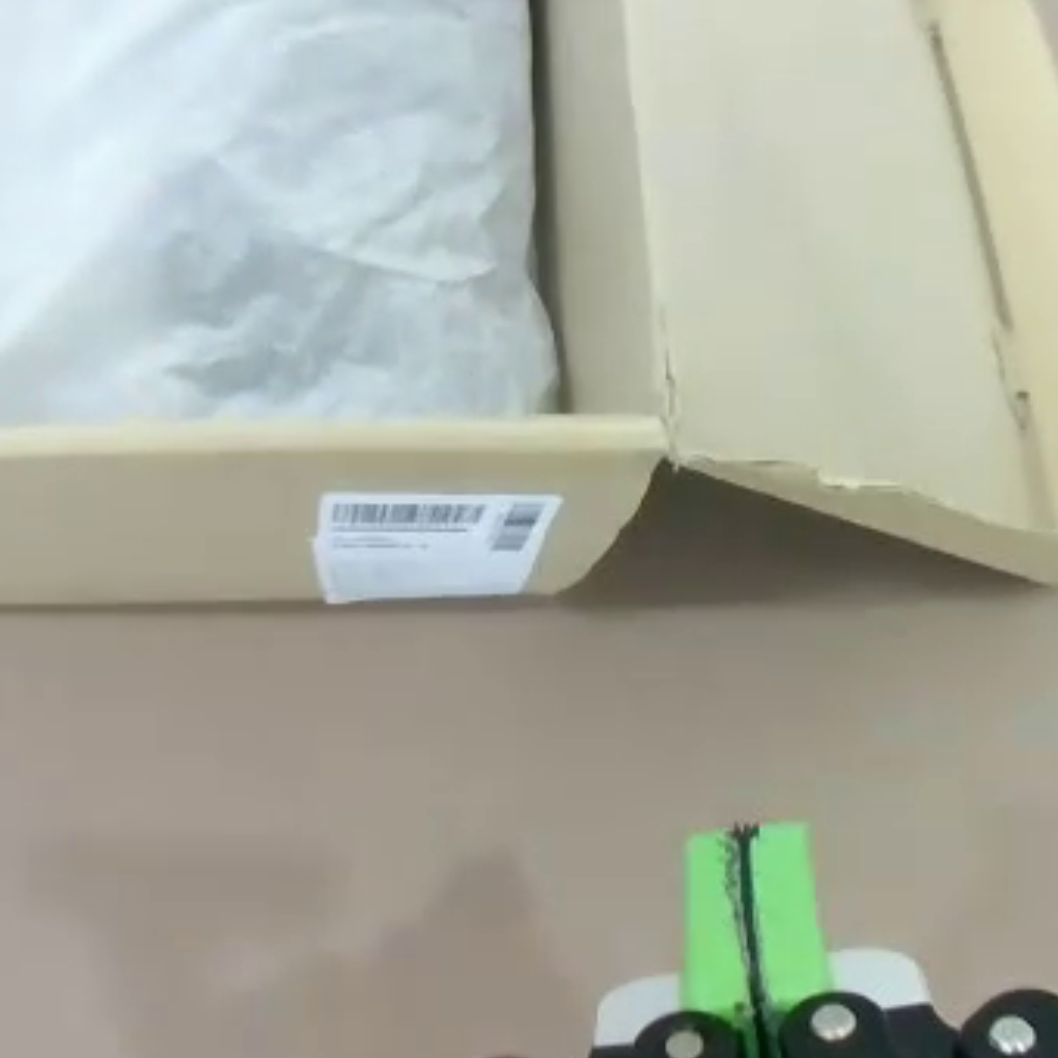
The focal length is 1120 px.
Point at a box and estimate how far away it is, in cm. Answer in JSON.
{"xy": [829, 272], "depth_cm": 28.5}
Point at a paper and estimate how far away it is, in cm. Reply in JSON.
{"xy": [387, 546], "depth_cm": 24.0}
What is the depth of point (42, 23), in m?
0.22
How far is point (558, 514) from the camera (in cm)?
23.6
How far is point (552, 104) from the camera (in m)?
0.31
